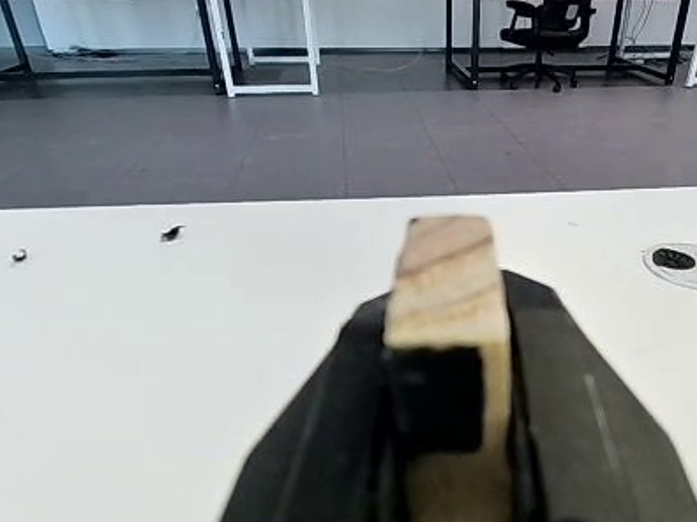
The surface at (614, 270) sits 0.311 metres from the camera.
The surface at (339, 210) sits 0.404 metres from the camera.
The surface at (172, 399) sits 0.254 metres from the camera.
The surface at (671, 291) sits 0.289 metres from the camera.
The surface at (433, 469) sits 0.064 metres from the camera.
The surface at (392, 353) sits 0.060 metres from the camera.
